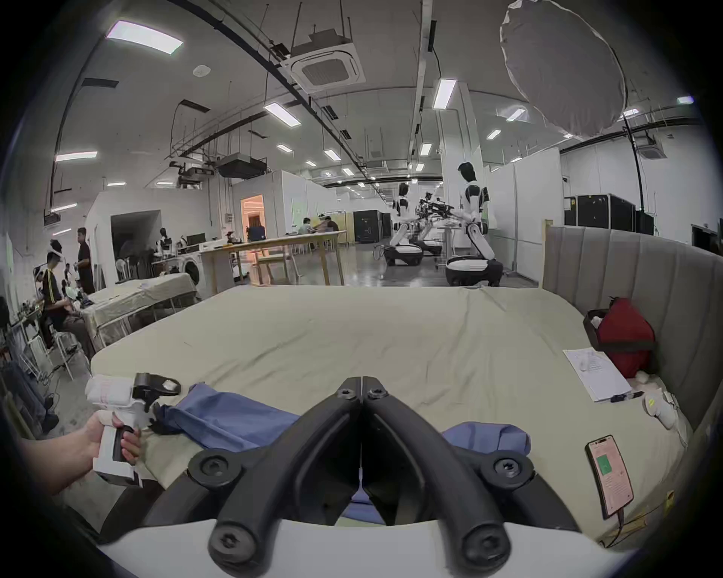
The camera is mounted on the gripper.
The surface at [514, 296] further away than the surface at [221, 187]? Answer in JSON.
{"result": false}
How much is the distance from the surface at [350, 198] to the surface at [515, 364] in m? Answer in JSON.
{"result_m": 8.770}
How far apart are the surface at [221, 187] and the surface at [514, 296] in real space, point to point in m? Answer in JSON.
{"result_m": 8.931}
Please compare the surface at [515, 364] and the surface at [190, 341] and say which is nearer to the camera. Answer in JSON.
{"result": "surface at [515, 364]"}
What distance is the surface at [244, 131] from the camera at in m? Answer in JSON.
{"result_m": 5.892}
If I'm looking through this camera, how far away is the surface at [350, 198] in m? Answer in JSON.
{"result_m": 8.236}
Tell me the distance between the camera and the surface at [249, 386]. Give it in m. Answer in JSON.
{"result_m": 0.421}
I want to know how far the surface at [244, 131] is from the surface at [249, 386]. Give it in m. Answer in JSON.
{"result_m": 9.304}
